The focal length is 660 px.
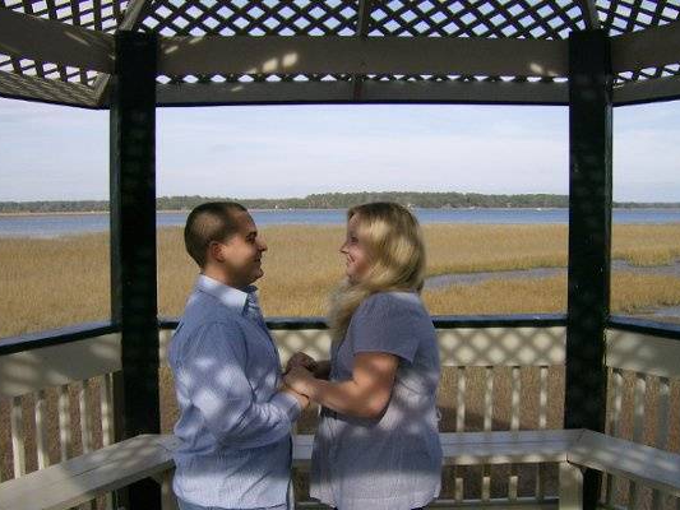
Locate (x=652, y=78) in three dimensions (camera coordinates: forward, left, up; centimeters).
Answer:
(325, -154, 87)

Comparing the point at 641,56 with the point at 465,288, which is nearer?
the point at 641,56

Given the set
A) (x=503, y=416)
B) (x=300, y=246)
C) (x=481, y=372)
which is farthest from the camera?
(x=300, y=246)

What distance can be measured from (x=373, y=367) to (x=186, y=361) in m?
0.40

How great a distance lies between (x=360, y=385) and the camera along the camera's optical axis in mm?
1457

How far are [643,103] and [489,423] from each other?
1.75 meters

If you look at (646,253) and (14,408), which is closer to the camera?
(14,408)

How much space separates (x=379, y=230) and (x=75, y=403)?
7622 millimetres

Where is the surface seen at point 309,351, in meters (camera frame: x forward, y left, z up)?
(3.18, 0.15, -0.46)

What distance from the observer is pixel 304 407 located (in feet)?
5.15

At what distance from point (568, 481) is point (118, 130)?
97.2 inches

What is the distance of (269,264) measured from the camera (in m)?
21.6

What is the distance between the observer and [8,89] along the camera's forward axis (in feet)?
9.89

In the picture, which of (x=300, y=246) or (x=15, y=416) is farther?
(x=300, y=246)

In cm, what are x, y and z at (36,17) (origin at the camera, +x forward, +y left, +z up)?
(257, 118, 92)

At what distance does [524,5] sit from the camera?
3234 millimetres

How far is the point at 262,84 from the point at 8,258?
2400 cm

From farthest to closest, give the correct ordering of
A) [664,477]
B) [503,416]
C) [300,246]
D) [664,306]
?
[300,246] > [664,306] > [503,416] > [664,477]

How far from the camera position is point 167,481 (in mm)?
2572

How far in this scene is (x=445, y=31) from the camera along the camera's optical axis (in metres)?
3.30

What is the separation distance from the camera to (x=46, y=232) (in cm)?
3202

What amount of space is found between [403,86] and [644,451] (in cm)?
206

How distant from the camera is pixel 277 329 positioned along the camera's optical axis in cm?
313
